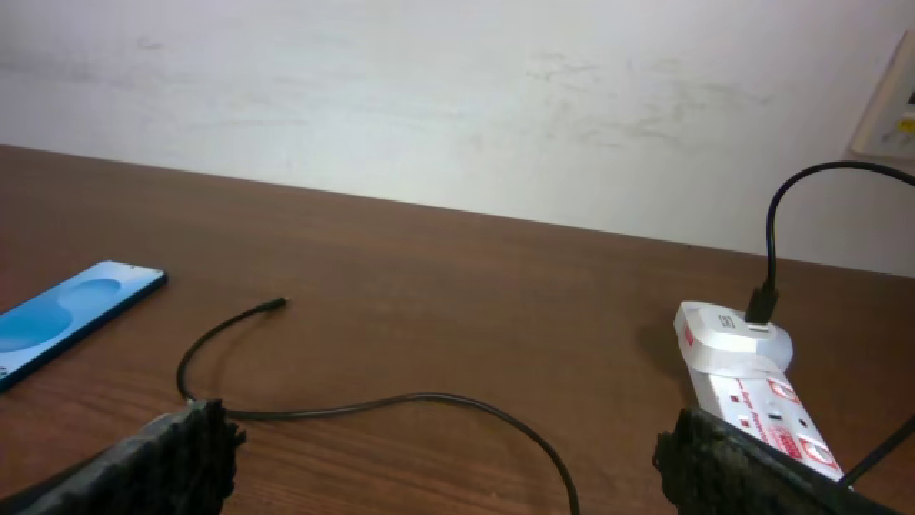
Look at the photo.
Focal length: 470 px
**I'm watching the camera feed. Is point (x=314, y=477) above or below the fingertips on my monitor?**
below

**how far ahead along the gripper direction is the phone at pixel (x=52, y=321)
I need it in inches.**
9.3

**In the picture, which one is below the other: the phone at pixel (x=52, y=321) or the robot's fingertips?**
the robot's fingertips

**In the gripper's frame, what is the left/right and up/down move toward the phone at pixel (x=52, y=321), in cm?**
left by 32.0; down by 12.7

